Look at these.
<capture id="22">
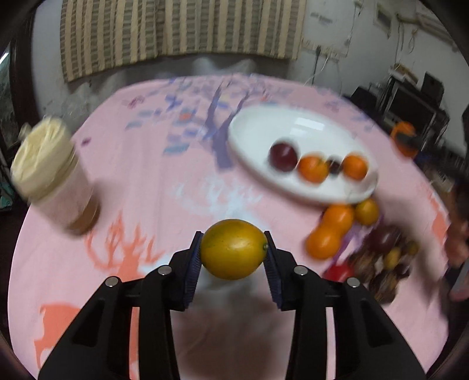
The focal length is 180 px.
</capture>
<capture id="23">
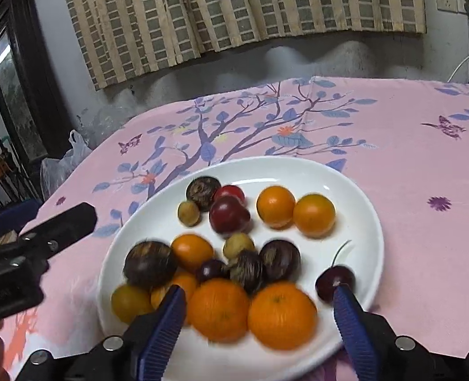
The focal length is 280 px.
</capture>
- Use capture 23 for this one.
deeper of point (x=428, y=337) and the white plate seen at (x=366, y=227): white plate seen at (x=366, y=227)
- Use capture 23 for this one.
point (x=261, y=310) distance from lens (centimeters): 15.7
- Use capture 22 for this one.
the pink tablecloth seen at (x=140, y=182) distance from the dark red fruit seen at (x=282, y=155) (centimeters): 18.5
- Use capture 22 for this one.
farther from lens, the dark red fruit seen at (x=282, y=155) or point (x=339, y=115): point (x=339, y=115)
